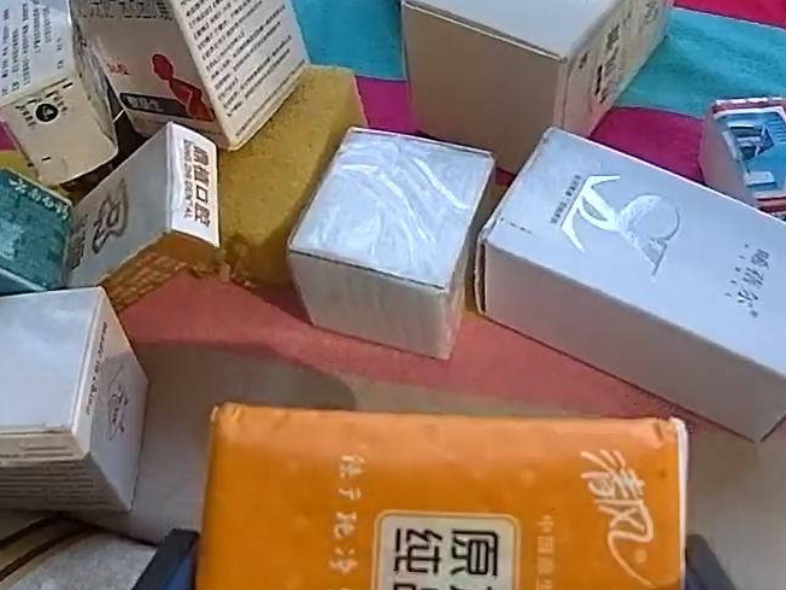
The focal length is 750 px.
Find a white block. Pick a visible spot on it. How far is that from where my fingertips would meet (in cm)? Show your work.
Where the fingertips would meet: pixel (444, 548), depth ≈ 12.9 cm
White block: pixel (376, 253), depth ≈ 16.7 cm
Forward = object depth - fingertip depth = 16.7 - 12.9 = 3.8 cm
Right of the fingertips ≈ -1.5 cm
Down from the fingertips ≈ -5.7 cm
Distance = √(forward² + right² + down²) = √(3.8² + (-1.5)² + (-5.7)²) = 7.0 cm
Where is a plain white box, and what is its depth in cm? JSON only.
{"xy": [610, 258], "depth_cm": 16.3}
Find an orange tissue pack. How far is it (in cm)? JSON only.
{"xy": [403, 580], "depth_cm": 10.0}
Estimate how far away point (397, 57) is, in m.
0.248
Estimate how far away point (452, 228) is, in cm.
17.0
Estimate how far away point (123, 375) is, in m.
0.170
